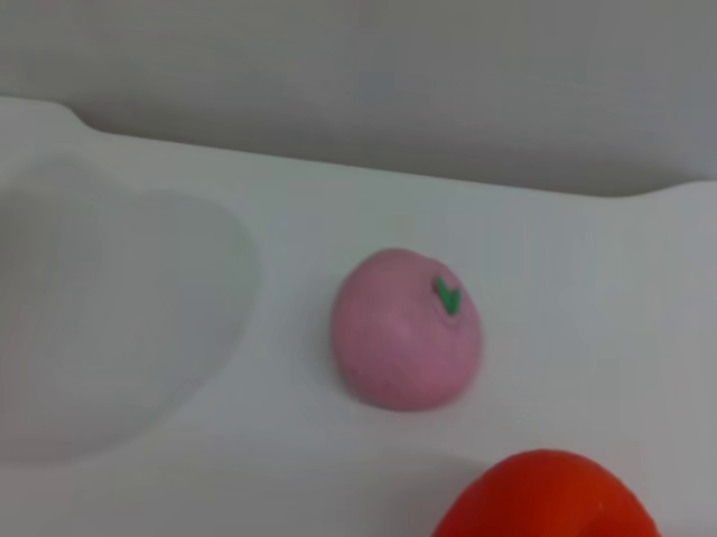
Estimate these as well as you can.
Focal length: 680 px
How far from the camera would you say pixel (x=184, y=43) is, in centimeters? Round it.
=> around 38 cm
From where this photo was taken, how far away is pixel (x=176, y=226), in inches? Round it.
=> around 15 in
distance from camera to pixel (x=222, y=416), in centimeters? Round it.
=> around 29 cm
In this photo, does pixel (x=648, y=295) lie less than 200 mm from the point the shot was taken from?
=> no
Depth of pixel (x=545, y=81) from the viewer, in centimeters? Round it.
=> around 33 cm
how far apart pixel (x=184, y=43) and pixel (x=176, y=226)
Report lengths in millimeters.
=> around 105 mm
